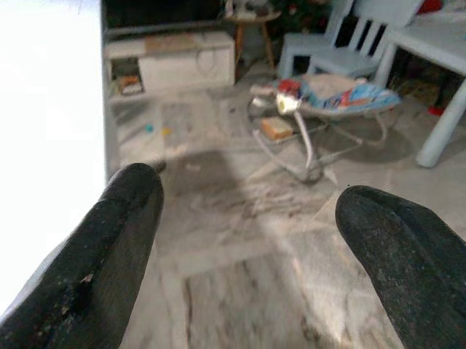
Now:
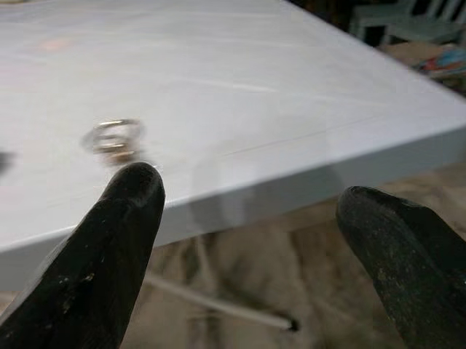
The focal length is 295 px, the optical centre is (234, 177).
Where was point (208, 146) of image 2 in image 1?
out of view
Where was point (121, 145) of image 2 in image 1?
out of view
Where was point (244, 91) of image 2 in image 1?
out of view
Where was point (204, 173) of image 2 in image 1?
out of view
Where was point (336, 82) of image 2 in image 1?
out of view
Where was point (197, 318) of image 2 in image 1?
out of view
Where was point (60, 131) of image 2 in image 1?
out of view
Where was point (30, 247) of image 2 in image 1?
out of view
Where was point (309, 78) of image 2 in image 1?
out of view
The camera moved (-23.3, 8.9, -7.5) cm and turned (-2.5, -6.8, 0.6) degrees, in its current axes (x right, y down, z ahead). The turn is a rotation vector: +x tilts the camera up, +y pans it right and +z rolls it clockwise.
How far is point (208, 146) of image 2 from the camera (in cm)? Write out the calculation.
Same point in image 1: out of view, so can't triangulate
Depth by eye ≈ 23.2 cm
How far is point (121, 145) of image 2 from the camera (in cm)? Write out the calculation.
Same point in image 1: out of view, so can't triangulate
Depth by eye ≈ 24.2 cm
